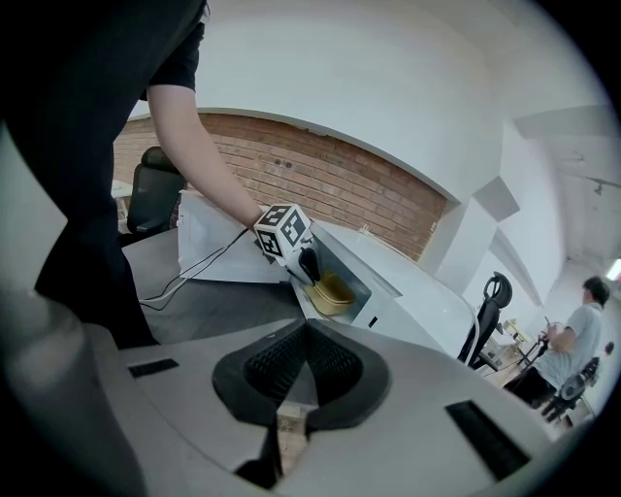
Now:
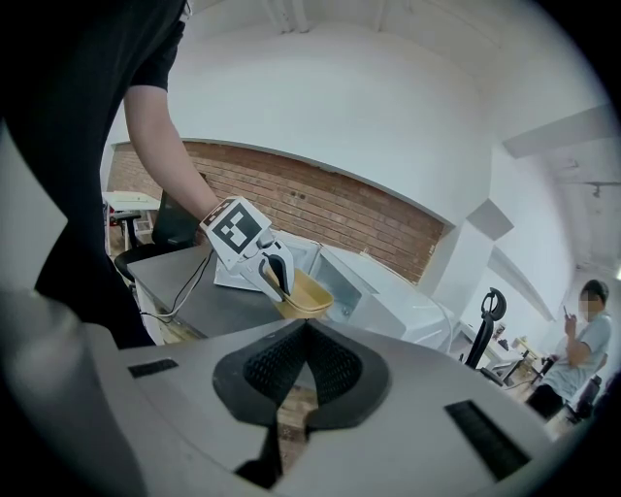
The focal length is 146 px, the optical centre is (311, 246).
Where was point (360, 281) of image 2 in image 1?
[369, 272]
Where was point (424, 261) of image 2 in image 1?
[425, 239]
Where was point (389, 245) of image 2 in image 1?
[388, 220]
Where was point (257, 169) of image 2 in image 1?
[235, 136]
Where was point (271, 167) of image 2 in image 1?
[250, 132]
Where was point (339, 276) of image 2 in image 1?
[334, 258]
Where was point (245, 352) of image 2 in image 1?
on the gripper
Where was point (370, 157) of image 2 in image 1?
[368, 118]
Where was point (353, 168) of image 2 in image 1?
[349, 129]
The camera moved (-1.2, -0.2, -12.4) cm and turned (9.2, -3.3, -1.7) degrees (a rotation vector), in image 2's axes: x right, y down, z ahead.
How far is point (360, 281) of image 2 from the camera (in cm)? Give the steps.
Match in image 1: (369, 272)
Lens distortion: small
Without the rotation = (369, 272) rotated by (-9.2, 3.3, 1.7) degrees = (381, 300)
Parallax in x = 381 - 360 = 21 px
Pixels from centre = 381 - 311 = 70 px
Depth = (focal length × move right - pixels from centre × move ahead) / parallax = (146 × (-1.2) - 70 × (-12.4)) / 21 = (-175.2 - (-868)) / 21 = 692.8 / 21 = 33.0 cm
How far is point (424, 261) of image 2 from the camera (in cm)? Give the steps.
Match in image 1: (425, 239)
Lens distortion: too large to triangulate
Estimated depth ≈ 95.1 cm
